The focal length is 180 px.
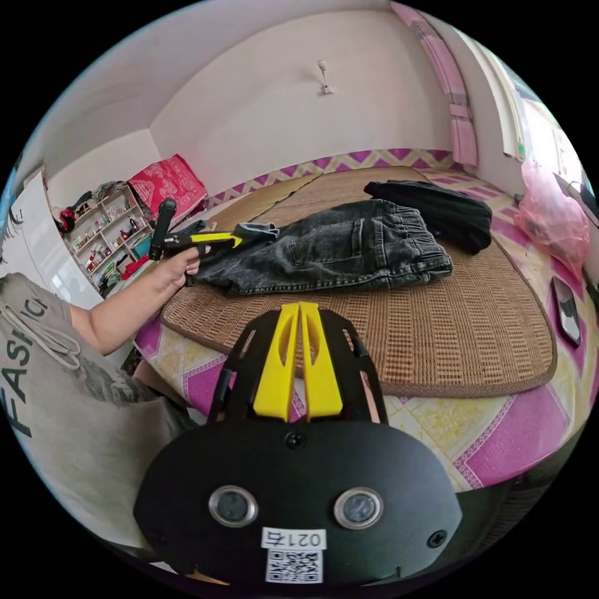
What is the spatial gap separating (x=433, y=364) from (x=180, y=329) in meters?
0.620

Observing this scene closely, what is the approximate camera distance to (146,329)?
0.543 m

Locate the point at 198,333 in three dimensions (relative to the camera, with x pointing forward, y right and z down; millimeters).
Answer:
(418, -272, 76)

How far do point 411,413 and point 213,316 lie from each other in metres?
0.492

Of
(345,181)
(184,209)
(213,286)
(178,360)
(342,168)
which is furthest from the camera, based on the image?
(184,209)

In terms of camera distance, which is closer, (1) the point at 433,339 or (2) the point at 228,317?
(1) the point at 433,339

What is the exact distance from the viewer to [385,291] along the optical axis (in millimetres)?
350

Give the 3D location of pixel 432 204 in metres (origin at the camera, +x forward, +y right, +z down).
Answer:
(0.468, 0.463, -0.354)

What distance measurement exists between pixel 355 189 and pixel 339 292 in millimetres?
1071

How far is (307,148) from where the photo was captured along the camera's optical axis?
5.986ft

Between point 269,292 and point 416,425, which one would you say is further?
point 269,292

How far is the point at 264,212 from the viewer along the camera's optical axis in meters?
1.139

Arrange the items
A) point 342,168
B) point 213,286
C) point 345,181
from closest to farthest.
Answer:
point 213,286 < point 345,181 < point 342,168

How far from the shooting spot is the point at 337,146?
1689 mm

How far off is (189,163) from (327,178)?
297.6 cm

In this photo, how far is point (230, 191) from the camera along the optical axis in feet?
8.684

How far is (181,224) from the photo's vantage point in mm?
2625

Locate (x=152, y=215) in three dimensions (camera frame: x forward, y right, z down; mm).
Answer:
(2167, -2580, -1537)

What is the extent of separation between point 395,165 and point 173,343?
2.612 metres

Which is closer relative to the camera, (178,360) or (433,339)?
(433,339)

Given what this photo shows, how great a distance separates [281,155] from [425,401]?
2.938 meters

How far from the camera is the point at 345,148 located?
1663 millimetres

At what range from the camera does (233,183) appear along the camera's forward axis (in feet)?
8.309
